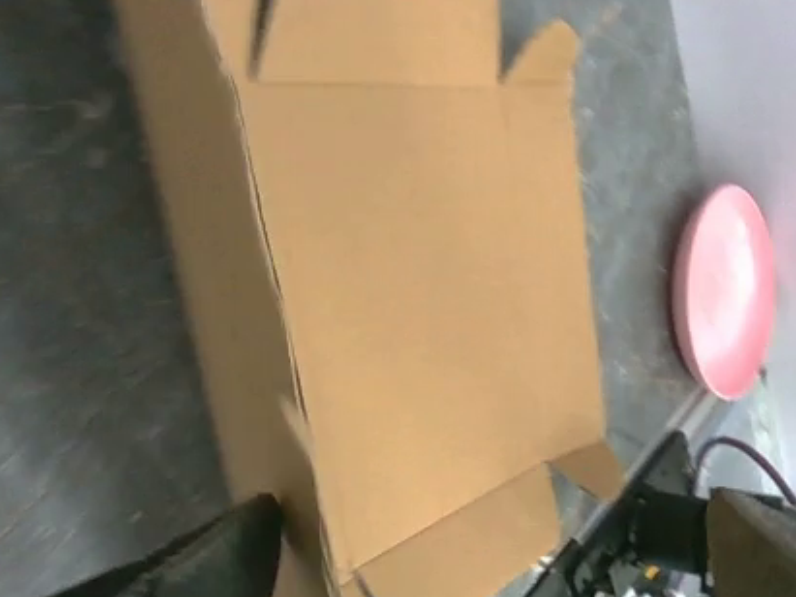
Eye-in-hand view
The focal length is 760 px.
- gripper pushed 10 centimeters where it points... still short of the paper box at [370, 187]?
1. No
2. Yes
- 2. Yes
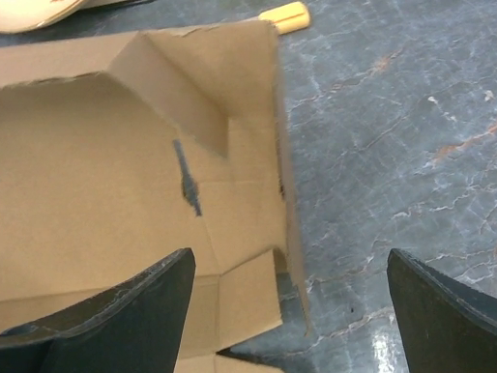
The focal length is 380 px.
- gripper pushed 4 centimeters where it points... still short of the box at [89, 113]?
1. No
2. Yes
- 2. Yes
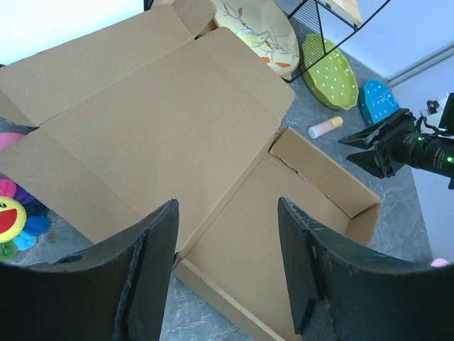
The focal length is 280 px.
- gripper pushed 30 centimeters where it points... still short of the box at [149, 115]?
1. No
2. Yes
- 1. No
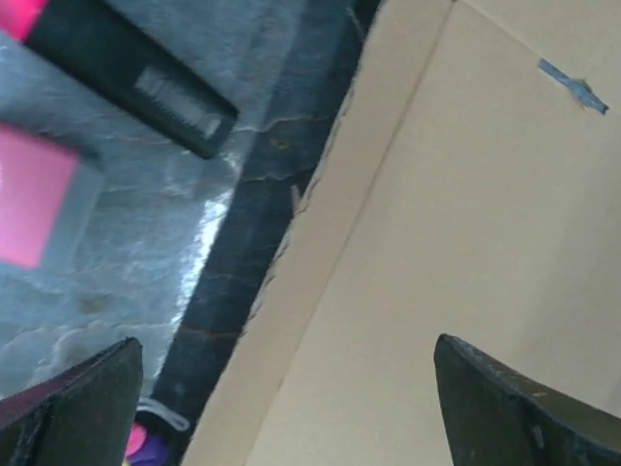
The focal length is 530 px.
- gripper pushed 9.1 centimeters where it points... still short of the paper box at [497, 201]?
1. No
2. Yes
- 2. Yes
